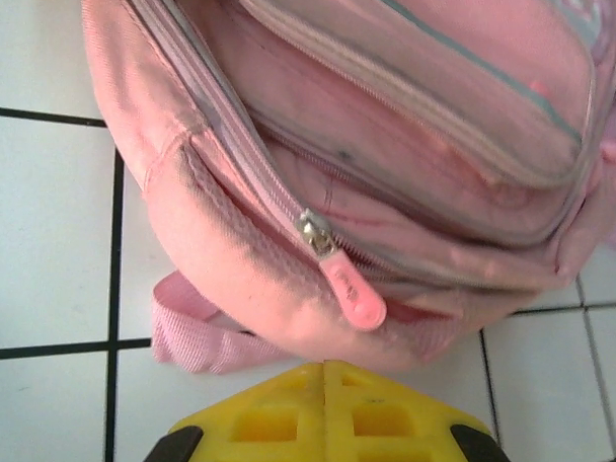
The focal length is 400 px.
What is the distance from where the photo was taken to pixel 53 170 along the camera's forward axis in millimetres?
173

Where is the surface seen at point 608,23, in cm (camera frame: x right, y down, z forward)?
(21.8, -15.0, 28.7)

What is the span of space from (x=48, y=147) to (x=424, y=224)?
167 mm

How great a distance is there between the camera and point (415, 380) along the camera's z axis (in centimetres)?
21.4

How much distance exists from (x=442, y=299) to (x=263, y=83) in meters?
0.111

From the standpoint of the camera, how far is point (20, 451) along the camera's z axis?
14.5cm

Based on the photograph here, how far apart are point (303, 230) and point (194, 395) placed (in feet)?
0.307

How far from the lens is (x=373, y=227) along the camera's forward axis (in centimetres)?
16.0

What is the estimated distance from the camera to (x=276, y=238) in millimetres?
139

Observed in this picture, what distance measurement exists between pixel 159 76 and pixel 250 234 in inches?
2.49

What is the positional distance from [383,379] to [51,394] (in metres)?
0.140

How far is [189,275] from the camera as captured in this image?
0.144m

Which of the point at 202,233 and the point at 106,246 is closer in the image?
the point at 202,233

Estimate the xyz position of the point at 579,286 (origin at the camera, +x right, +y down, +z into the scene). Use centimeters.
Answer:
(19.5, 4.0, 28.1)

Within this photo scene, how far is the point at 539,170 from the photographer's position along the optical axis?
7.67 inches

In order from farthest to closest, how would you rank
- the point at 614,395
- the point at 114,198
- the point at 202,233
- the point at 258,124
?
the point at 614,395, the point at 114,198, the point at 258,124, the point at 202,233

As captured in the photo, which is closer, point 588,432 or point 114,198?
point 114,198

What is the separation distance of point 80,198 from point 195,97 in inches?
3.03

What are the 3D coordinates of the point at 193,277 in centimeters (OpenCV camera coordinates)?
(-4.1, 1.7, 14.3)

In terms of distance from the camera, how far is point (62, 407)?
0.502 ft

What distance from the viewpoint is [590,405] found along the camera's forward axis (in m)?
0.258

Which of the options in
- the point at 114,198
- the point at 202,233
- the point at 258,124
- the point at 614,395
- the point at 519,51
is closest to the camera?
the point at 202,233

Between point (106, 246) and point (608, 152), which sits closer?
point (106, 246)
